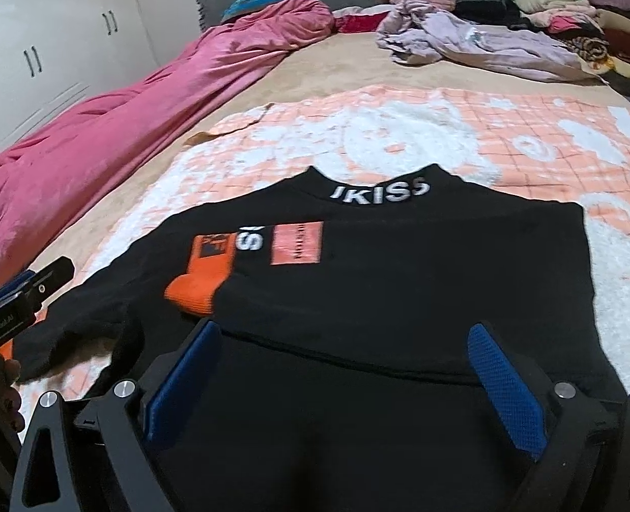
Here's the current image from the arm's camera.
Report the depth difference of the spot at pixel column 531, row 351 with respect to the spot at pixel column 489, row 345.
2.6 inches.

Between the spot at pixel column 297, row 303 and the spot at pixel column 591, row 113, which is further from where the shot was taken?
The spot at pixel column 591, row 113.

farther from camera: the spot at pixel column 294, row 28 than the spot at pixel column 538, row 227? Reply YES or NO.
YES.

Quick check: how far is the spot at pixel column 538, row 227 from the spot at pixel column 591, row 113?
16.3 inches.

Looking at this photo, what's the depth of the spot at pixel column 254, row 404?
7.3 inches.

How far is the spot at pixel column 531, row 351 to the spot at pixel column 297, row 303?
6.5 inches.

